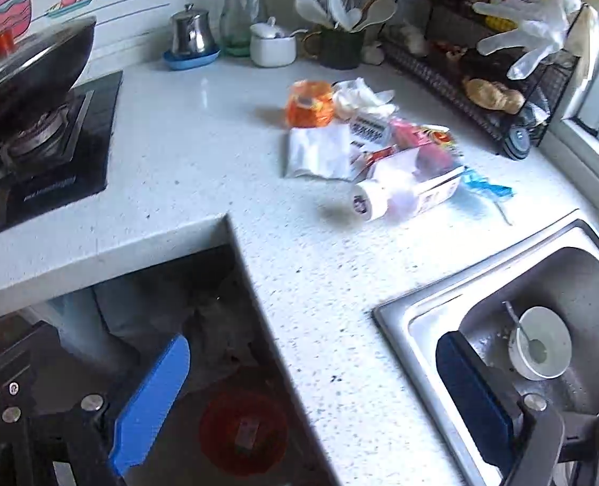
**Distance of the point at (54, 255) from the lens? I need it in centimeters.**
Roughly 28.5cm.

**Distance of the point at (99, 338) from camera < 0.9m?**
Yes

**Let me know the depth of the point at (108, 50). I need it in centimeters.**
About 55.6cm from the camera.

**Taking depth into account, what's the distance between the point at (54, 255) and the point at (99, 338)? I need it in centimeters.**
Close to 38.8cm.

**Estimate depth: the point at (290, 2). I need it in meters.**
About 0.528m.

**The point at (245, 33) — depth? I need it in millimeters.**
That's 565mm.

